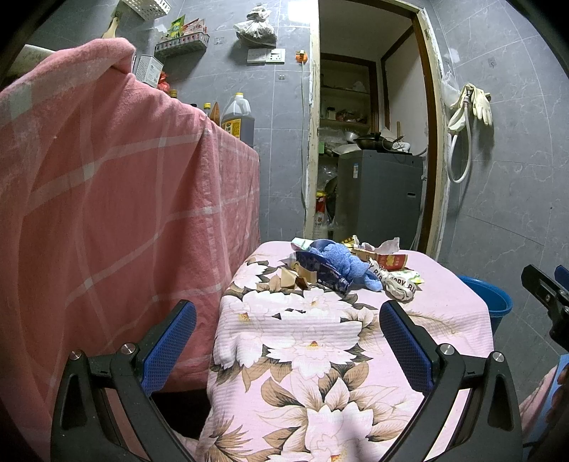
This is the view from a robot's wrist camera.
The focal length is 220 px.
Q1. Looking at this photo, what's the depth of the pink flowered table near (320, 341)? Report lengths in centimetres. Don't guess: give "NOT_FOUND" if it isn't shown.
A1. 23.3

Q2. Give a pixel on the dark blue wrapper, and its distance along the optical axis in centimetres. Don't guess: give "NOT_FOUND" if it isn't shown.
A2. (322, 272), 34.4cm

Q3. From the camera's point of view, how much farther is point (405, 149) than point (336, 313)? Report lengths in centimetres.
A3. 116.2

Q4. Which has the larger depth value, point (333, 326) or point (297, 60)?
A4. point (297, 60)

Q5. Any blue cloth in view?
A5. yes

